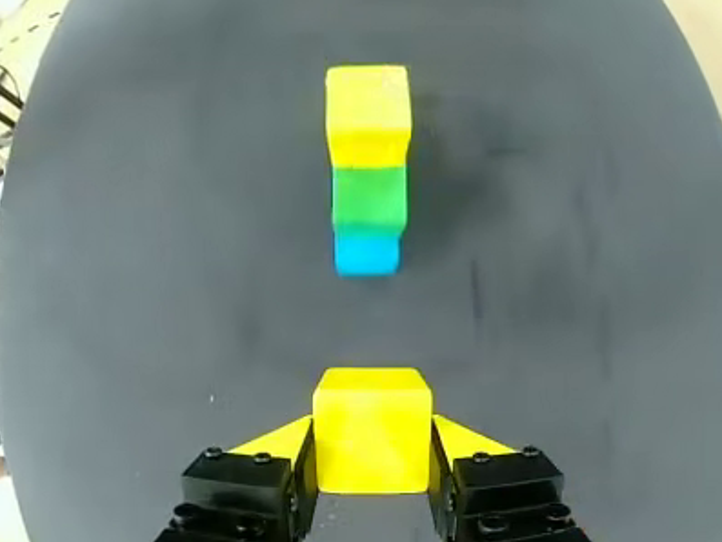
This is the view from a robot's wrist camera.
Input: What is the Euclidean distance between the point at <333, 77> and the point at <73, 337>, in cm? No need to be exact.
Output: Roughly 23 centimetres
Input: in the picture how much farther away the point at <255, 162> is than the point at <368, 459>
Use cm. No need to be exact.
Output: Roughly 13 centimetres
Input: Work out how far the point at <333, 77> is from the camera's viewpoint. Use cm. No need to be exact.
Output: Roughly 13 centimetres
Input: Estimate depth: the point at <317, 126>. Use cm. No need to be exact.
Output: Roughly 22 centimetres
